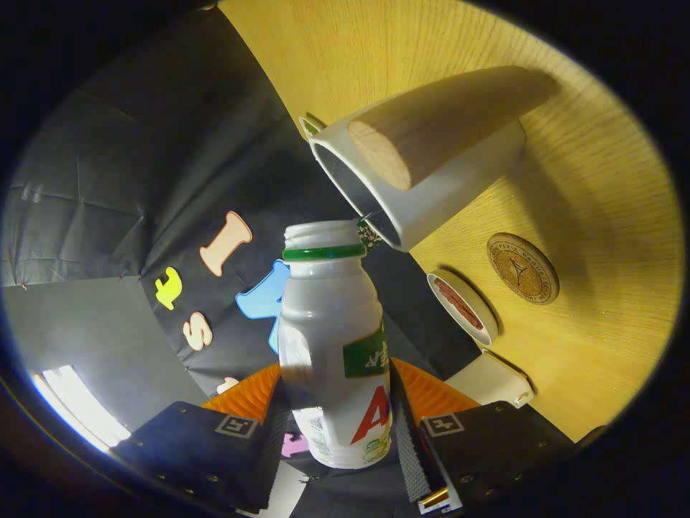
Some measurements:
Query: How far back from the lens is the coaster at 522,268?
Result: Its depth is about 6.1 inches.
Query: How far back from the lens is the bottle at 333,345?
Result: Its depth is about 3.6 inches.
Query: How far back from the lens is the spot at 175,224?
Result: Its depth is about 34.5 inches.
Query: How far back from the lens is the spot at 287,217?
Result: Its depth is about 33.2 inches.
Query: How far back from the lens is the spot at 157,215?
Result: Its depth is about 30.7 inches.
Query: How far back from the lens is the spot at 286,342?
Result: Its depth is about 3.9 inches.
